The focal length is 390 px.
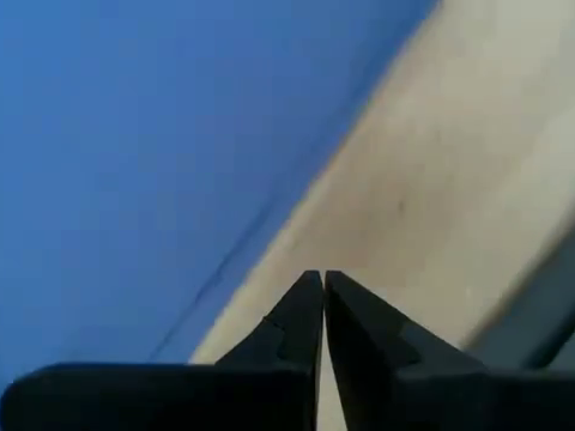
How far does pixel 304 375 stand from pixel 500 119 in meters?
0.120

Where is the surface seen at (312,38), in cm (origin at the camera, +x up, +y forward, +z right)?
(5.8, 12.8, 0.8)

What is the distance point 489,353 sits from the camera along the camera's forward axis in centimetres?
13.6

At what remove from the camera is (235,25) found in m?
0.128

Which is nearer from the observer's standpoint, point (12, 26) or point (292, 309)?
point (292, 309)

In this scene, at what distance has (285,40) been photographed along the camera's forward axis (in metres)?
0.128

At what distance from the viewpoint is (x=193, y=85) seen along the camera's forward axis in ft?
0.434

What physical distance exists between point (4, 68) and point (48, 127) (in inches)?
1.08

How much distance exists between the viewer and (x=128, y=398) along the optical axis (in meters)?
0.035

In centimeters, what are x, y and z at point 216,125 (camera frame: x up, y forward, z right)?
(3.1, 13.3, -2.5)

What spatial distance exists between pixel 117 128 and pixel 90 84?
0.061ft

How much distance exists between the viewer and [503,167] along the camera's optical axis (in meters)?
0.126

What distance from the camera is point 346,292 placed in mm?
85

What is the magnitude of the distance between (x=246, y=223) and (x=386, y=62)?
0.070 m

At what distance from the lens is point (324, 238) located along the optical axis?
136 mm

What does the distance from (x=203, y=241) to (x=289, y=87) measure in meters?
0.061

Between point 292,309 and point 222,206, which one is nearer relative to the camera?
point 292,309

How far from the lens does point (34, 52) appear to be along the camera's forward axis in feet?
0.452

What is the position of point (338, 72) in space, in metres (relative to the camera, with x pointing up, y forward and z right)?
(0.047, 0.128, 0.017)

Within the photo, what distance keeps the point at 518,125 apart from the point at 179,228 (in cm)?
11.8
